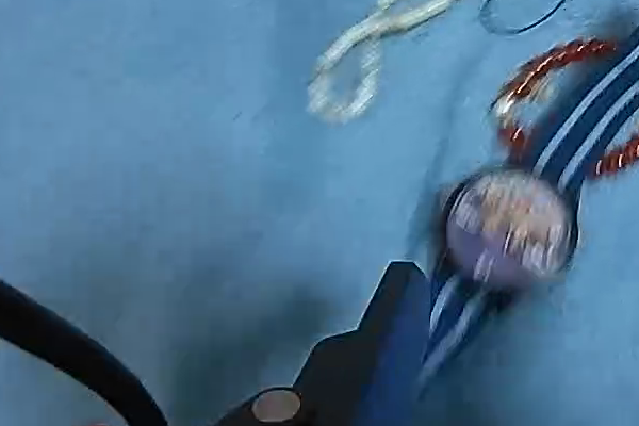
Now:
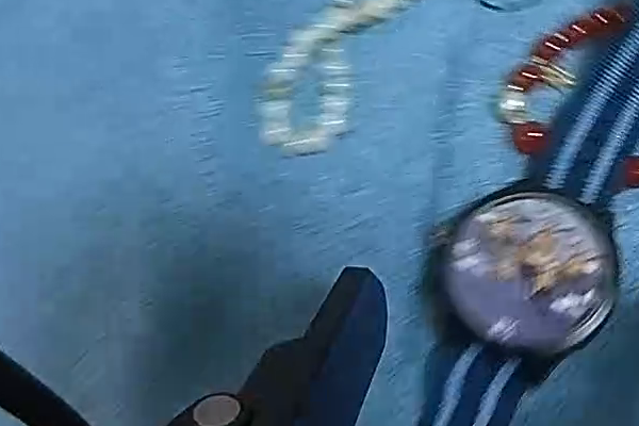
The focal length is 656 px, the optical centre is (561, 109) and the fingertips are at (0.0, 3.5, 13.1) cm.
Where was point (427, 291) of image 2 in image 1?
[426, 235]
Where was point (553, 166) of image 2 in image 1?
[537, 157]
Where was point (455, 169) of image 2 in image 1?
[455, 150]
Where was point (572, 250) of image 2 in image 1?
[542, 217]
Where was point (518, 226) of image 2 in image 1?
[503, 195]
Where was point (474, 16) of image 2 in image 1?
[480, 35]
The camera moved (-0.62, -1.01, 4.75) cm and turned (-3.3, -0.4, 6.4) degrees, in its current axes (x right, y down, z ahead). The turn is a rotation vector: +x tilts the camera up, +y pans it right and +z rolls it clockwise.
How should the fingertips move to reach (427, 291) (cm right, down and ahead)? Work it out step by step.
Match in image 1: (426, 235)
Lens distortion: small
Without the rotation = (426, 235) rotated by (3.3, 0.4, -6.4) degrees = (445, 210)
Disparity in y = 210 − 291 = -81 px
Pixels from centre = 210 − 109 = 101 px
Depth = (focal length × move down − pixels from centre × move ahead) / disparity = (656 × (-1.01) − 101 × 4.75) / (-81) = (-662.56 − 479.75) / (-81) = -1142.31 / (-81) = 14.1 cm
Right of the camera ≈ -3.0 cm
Down from the camera ≈ 4.1 cm
From the fingertips = (right, down, depth) − fingertips = (-3.0, 4.1, 14.1) − (0.0, 3.5, 13.1) = (-3.0, 0.6, 1.0) cm
Between the fingers? maybe
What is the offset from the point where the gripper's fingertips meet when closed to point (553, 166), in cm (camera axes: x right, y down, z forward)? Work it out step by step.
Match in image 1: (537, 157)
Lens distortion: small
Without the rotation = (537, 157) rotated by (3.3, 0.4, -6.4) degrees = (545, 121)
Disparity in y = 121 − 166 = -45 px
Pixels from centre = 121 − 109 = 12 px
Depth = (focal length × move down − pixels from centre × move ahead) / disparity = (656 × (-1.01) − 12 × 4.75) / (-45) = (-662.56 − 57) / (-45) = -719.56 / (-45) = 16.0 cm
Right of the camera = (x − centre x) × depth / focal length = (553 − 561) × 16.0 / 656 = -0.2 cm
Down from the camera = (y − centre y) × depth / focal length = (166 − 109) × 16.0 / 656 = 1.4 cm
From the fingertips = (right, down, depth) − fingertips = (-0.2, 1.4, 16.0) − (0.0, 3.5, 13.1) = (-0.2, -2.1, 2.9) cm
Between the fingers? no
